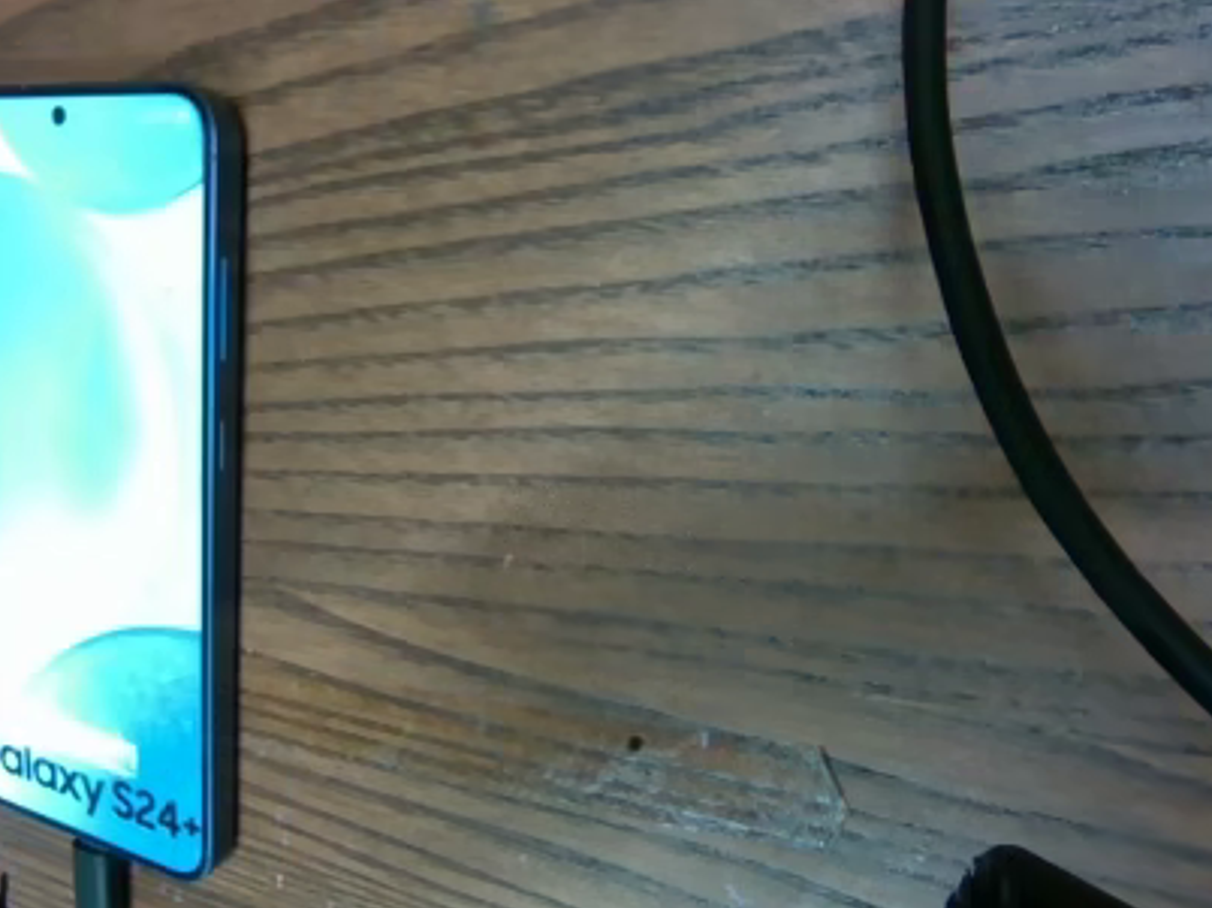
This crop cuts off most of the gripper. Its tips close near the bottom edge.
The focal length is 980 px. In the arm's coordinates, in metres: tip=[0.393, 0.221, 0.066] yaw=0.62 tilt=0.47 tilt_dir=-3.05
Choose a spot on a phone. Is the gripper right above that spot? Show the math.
Phone: pixel (85, 173)
Going straight down, the gripper lands at: (675, 666)
Offset right in the image ≈ -0.114 m
Offset up in the image ≈ 0.084 m
Image right, in the arm's axes = (cos(yaw), sin(yaw)) = (cos(0.62), sin(0.62)) = (0.814, 0.581)
Image up, in the arm's axes = (-sin(yaw), cos(yaw)) = (-0.581, 0.814)
Move = offset right * image right + offset up * image up = -0.114 * (0.814, 0.581) + 0.084 * (-0.581, 0.814) = (-0.142, 0.002) m
Target = tip + move = (0.393, 0.221) + (-0.142, 0.002) = (0.251, 0.223) m
Distance to move = sqrt((-0.142)^2 + 0.002^2) = 0.142 m
Lined up (within 0.02 m)? 0.142 >= 0.02, so no
